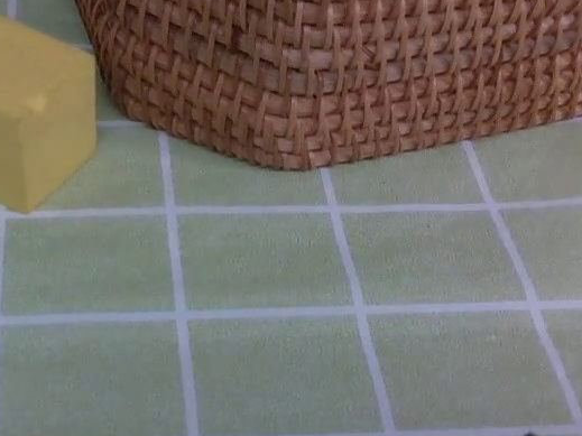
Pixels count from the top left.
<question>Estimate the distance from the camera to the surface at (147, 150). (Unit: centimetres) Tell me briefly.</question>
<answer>30.9 centimetres.</answer>
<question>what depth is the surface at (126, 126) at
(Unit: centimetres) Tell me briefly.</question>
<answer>Close to 31.6 centimetres.</answer>
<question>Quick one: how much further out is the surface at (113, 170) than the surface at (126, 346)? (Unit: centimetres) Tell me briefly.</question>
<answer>4.6 centimetres behind.</answer>
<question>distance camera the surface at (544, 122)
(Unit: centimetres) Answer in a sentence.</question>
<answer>It's 33.8 centimetres away.</answer>
